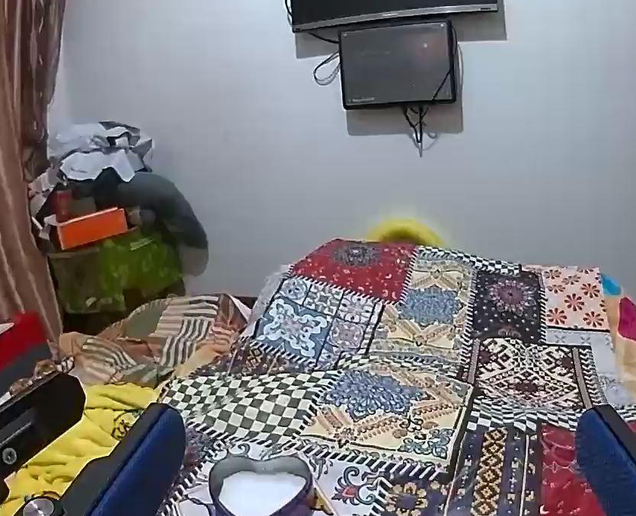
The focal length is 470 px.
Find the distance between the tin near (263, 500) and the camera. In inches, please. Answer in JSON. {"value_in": 15.2}
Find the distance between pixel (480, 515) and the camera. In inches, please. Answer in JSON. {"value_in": 14.2}
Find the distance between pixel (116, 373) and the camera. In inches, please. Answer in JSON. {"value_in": 38.8}
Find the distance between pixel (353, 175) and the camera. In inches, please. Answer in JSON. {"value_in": 66.4}
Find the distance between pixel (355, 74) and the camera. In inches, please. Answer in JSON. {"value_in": 59.1}
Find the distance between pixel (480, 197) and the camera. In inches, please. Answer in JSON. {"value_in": 60.6}
